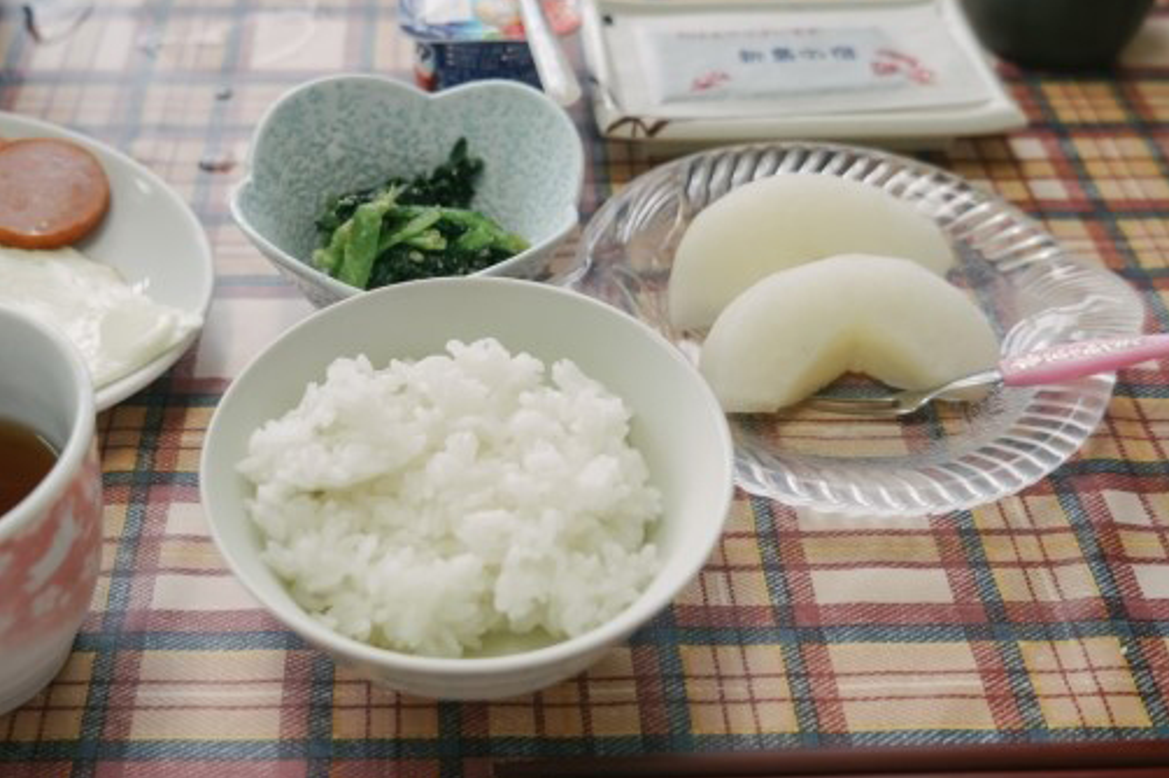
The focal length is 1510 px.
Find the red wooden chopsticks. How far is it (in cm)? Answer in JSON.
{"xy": [1018, 772], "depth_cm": 31.7}
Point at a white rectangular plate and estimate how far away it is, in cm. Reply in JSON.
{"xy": [746, 68], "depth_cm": 49.1}
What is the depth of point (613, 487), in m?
0.316
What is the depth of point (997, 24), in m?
0.522
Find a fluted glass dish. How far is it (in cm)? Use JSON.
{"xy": [830, 420], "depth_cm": 38.6}
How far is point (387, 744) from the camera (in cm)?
32.3
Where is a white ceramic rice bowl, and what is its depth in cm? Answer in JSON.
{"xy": [515, 324], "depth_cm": 36.2}
